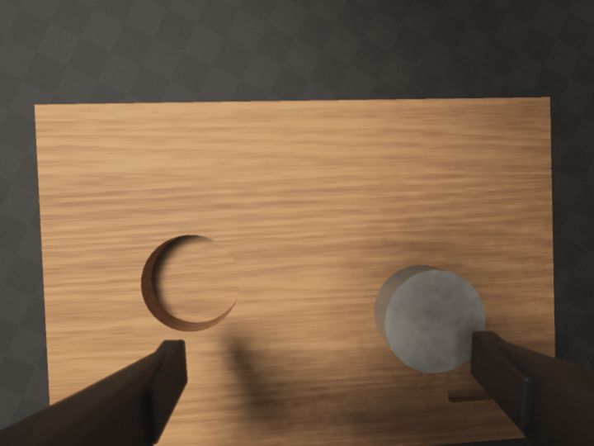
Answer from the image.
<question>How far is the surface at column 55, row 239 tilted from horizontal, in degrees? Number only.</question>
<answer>0</answer>
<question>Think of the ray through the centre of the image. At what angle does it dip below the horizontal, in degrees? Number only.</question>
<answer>86</answer>
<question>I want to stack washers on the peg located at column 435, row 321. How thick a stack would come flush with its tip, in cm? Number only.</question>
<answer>1.5</answer>
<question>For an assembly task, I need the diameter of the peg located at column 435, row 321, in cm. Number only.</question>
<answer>4.0</answer>
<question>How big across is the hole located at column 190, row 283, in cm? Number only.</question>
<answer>3.9</answer>
